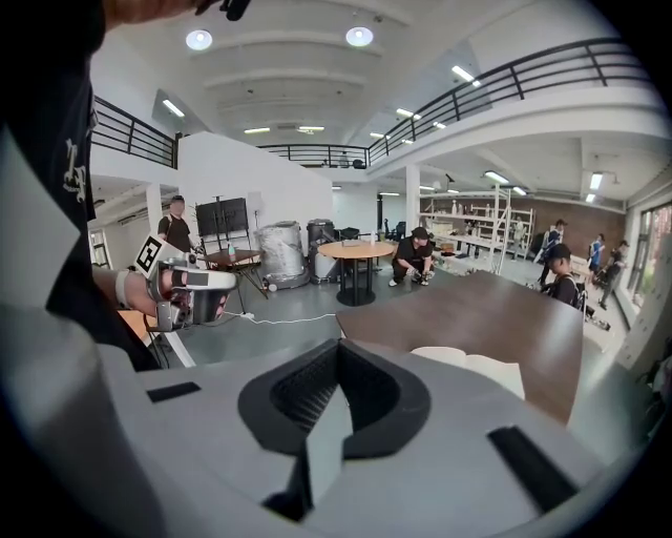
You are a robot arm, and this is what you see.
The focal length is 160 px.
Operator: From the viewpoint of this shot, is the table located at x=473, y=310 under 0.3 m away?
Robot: nope
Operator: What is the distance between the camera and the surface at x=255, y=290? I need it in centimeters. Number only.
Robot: 254.0
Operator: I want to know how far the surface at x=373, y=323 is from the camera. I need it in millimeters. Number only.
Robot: 585
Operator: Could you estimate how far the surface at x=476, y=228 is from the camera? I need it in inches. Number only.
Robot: 98.7
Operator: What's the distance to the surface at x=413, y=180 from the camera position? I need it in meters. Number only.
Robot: 3.321
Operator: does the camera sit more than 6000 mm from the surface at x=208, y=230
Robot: nope
